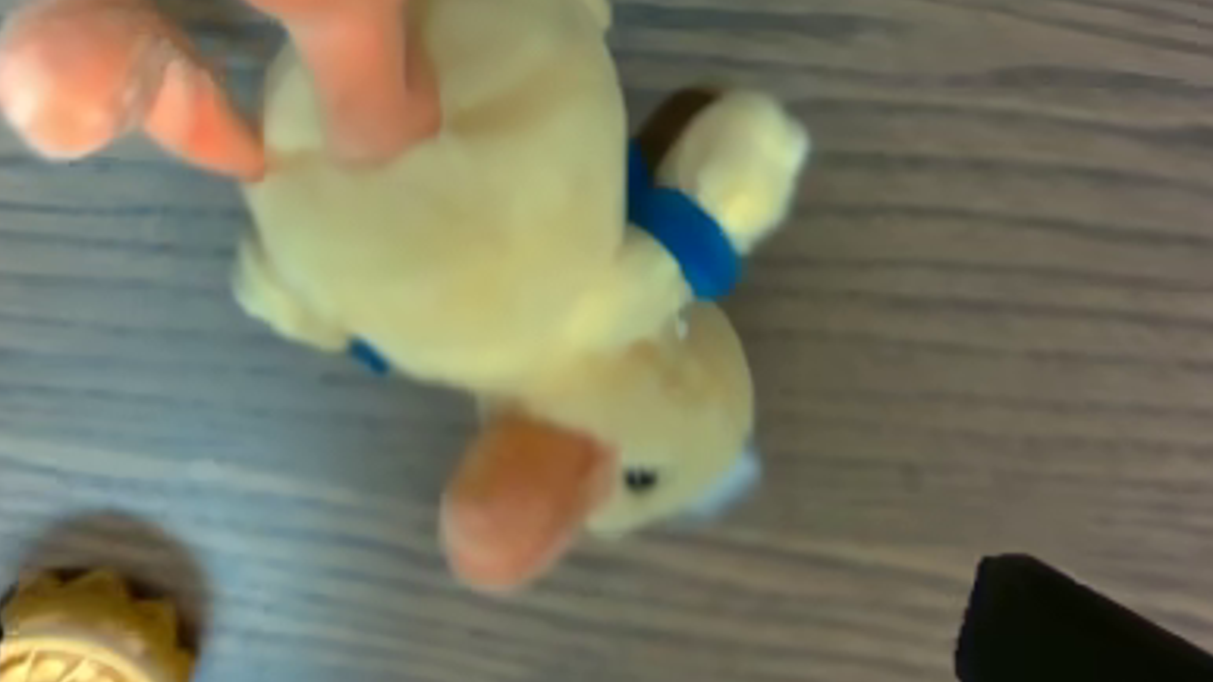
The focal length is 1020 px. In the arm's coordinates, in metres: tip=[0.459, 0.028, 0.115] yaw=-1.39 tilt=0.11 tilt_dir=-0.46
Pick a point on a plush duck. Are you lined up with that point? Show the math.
Plush duck: pixel (494, 246)
Spot straight below the gripper: (436, 316)
Gap right in the picture ≈ 0.008 m
Gap up in the picture ≈ 0.013 m
Picture right, in the arm's axes = (cos(yaw), sin(yaw)) = (cos(-1.39), sin(-1.39)) = (0.180, -0.984)
Picture up, in the arm's axes = (-sin(yaw), cos(yaw)) = (0.984, 0.180)
Move = gap right · picture right + gap up · picture up = 0.008 · (0.180, -0.984) + 0.013 · (0.984, 0.180) = (0.014, -0.006) m
New position = tip + move = (0.459, 0.028) + (0.014, -0.006) = (0.473, 0.022) m
Distance to move = √(0.014² + (-0.006)²) = 0.015 m
Lined up (within 0.02 m)? 0.015 < 0.02, so yes
